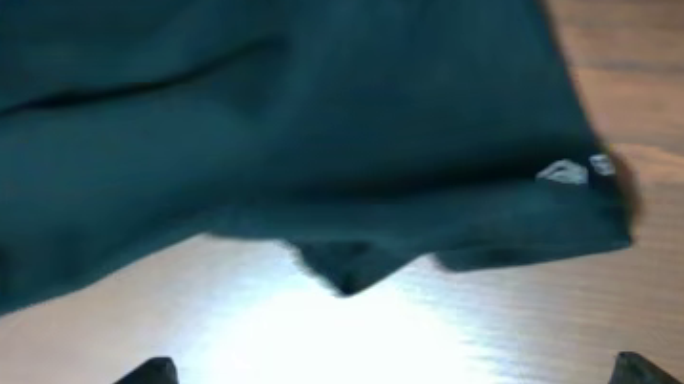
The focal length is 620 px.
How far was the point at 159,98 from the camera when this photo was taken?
293mm

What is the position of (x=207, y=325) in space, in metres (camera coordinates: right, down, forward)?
(-0.063, 0.064, 0.302)

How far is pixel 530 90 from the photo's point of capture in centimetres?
25.3

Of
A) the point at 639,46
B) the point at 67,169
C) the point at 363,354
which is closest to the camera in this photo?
the point at 639,46

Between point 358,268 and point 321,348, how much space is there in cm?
4.2

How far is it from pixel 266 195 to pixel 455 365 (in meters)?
0.113

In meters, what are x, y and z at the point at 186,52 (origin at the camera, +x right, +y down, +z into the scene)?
(-0.070, -0.064, 0.288)

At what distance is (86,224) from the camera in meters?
0.307

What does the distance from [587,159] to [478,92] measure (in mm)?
53

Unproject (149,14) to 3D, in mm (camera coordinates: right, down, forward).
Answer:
(-88, -82, 291)

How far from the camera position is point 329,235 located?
0.901ft

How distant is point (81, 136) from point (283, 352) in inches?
5.55

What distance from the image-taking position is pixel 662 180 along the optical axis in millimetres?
245

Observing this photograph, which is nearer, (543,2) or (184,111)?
(543,2)

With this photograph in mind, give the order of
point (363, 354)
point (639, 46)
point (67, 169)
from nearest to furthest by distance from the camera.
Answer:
point (639, 46), point (363, 354), point (67, 169)

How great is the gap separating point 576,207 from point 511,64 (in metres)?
0.066

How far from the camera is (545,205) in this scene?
0.826 ft

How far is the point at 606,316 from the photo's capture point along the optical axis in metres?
0.254

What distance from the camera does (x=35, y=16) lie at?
1.002ft

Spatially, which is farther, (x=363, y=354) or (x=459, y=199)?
(x=363, y=354)

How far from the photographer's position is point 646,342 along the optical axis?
9.85 inches

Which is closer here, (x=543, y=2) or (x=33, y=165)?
(x=543, y=2)

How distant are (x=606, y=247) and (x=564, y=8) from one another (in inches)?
3.99
